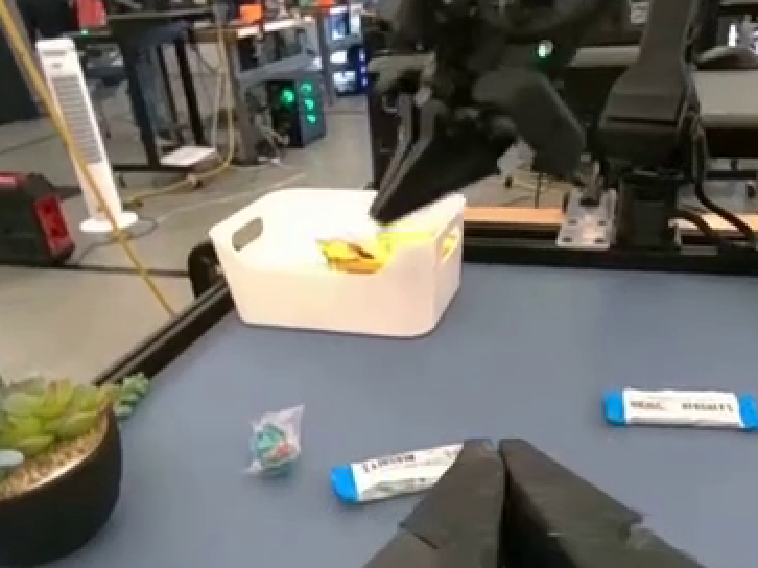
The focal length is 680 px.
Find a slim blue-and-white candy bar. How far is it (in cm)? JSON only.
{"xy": [631, 408], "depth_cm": 42.8}
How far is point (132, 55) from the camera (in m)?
3.728
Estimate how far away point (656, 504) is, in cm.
36.5
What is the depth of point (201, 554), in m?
0.352
